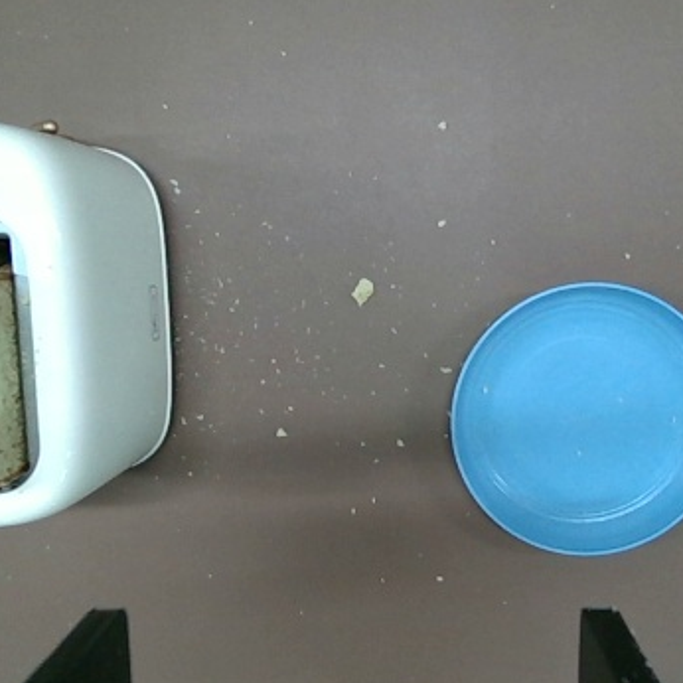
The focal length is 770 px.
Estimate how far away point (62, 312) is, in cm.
41.0
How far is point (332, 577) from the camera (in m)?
0.58
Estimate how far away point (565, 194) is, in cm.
55.3
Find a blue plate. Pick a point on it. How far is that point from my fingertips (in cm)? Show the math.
Where the fingertips would meet: pixel (357, 625), depth ≈ 16.4 cm
Blue plate: pixel (589, 407), depth ≈ 56.3 cm
Forward = object depth − fingertip depth = 56.3 − 16.4 = 39.9 cm
Right of the fingertips ≈ 14.6 cm
Down from the fingertips ≈ -1.0 cm
Total distance = √(forward² + right² + down²) = √(39.9² + 14.6² + (-1.0)²) = 42.5 cm
